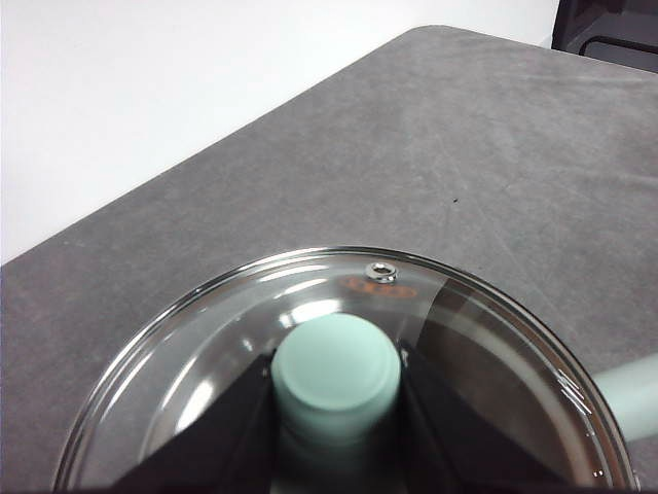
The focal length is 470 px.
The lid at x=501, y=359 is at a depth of 0.161 meters.
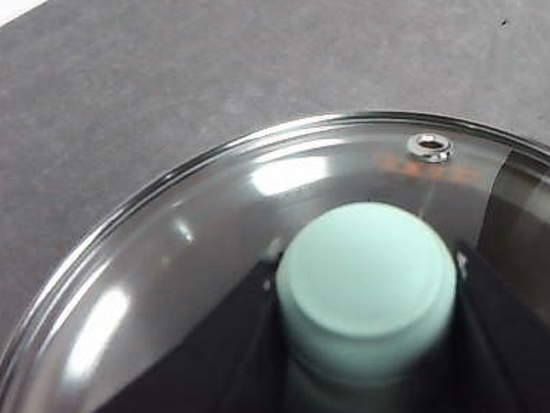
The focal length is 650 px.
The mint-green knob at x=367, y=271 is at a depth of 0.101 meters.
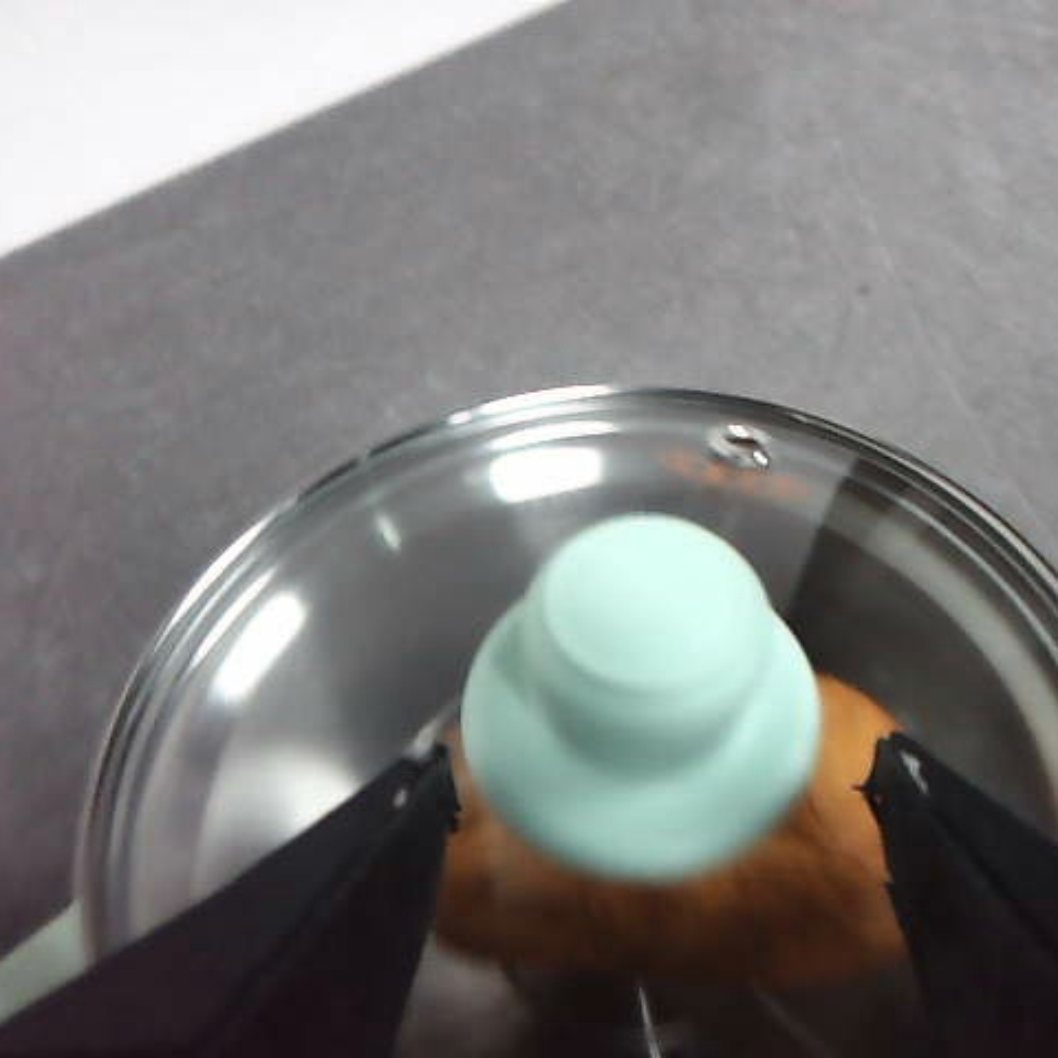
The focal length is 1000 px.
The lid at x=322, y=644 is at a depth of 0.183 meters.
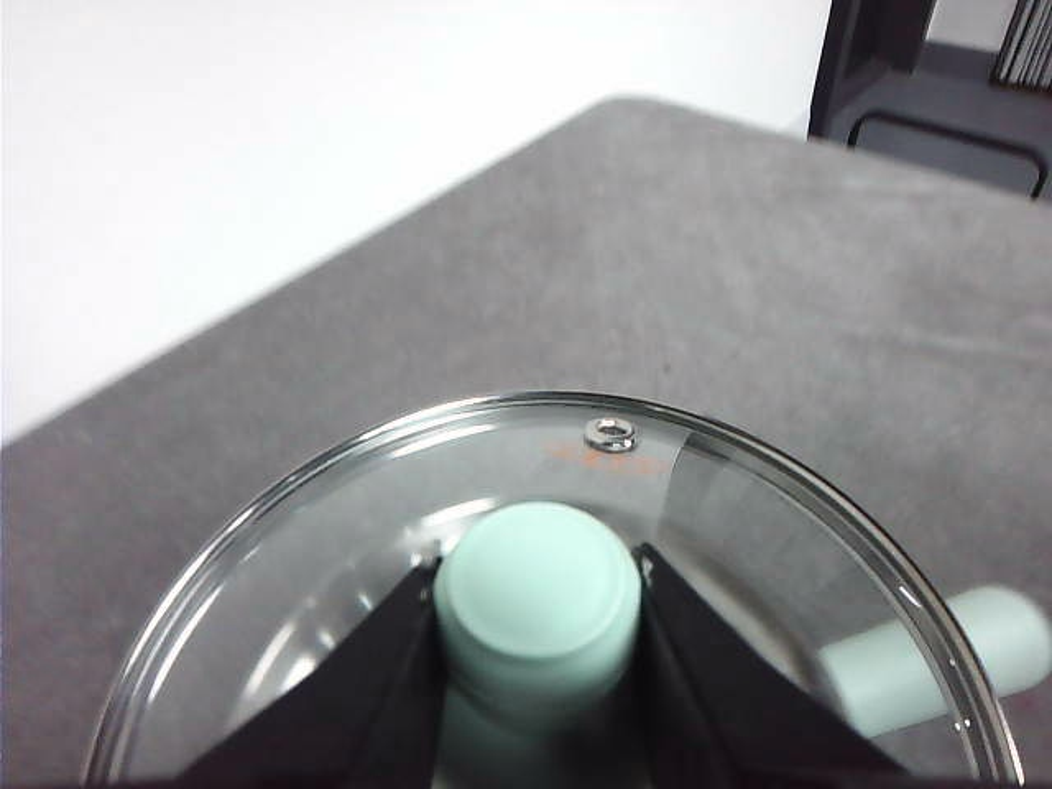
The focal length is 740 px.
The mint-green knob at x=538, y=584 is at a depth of 0.104 meters.
